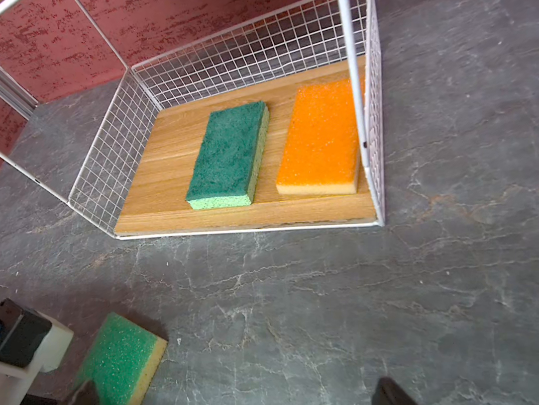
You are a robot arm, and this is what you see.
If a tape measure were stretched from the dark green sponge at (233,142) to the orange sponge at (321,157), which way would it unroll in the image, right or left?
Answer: right
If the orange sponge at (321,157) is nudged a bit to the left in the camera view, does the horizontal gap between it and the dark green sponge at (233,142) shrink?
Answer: yes
